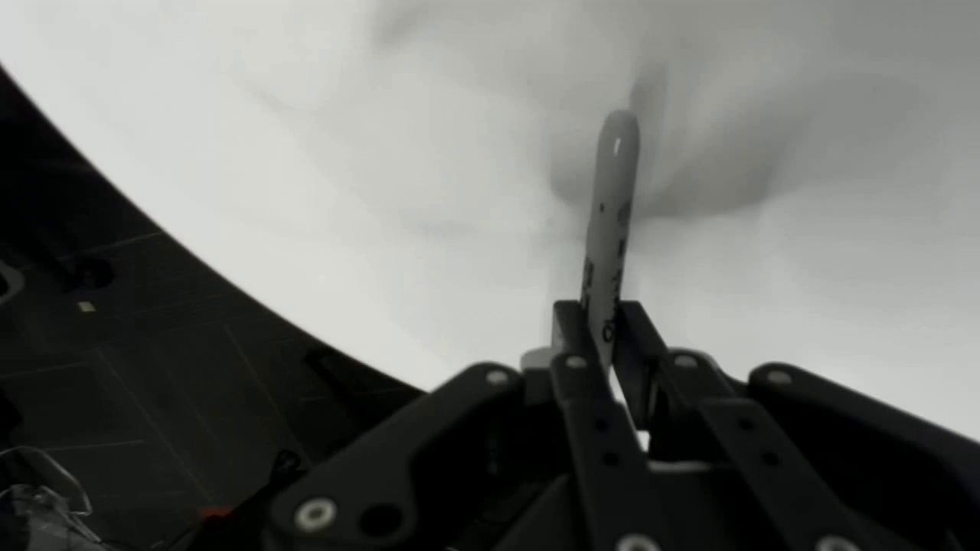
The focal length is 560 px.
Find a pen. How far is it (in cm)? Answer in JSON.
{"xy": [613, 213], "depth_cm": 15.7}
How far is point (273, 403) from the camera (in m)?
1.438
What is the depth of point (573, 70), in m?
0.181
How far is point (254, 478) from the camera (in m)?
1.630
